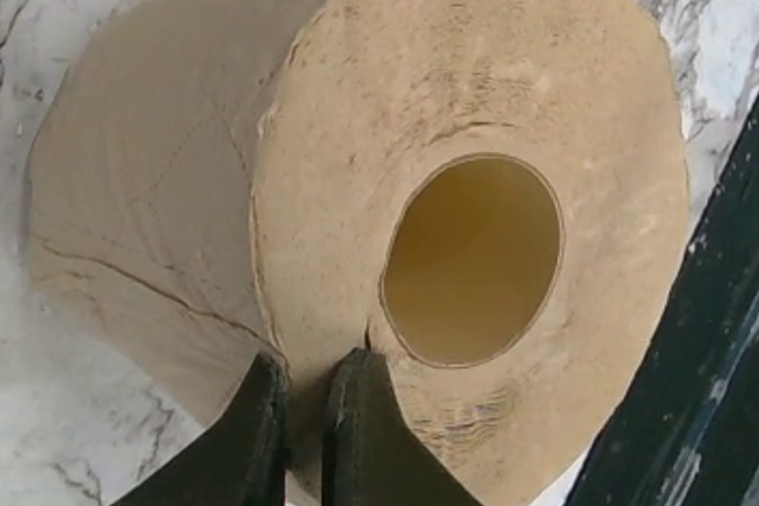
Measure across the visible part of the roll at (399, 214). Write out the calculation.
Actual span ~ 15.0 cm
Edge pixels: (31, 173), (683, 247)
Span in the image = sqrt((683 - 31)**2 + (247 - 173)**2) = 656 px
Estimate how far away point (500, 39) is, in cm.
13.9
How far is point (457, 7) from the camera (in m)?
0.13
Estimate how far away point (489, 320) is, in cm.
16.2
